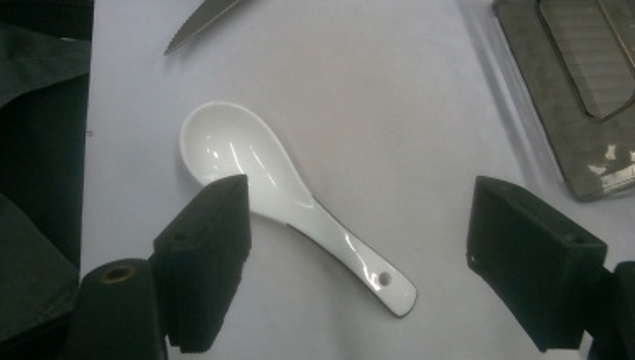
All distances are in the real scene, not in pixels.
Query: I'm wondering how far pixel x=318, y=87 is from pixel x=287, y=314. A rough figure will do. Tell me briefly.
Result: About 122 mm apart.
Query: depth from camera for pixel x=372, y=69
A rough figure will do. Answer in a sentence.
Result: The depth is 213 mm.
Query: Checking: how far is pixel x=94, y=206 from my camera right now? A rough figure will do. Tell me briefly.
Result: Maybe 169 mm.
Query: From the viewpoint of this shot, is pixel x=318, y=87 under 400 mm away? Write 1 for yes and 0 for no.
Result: 1
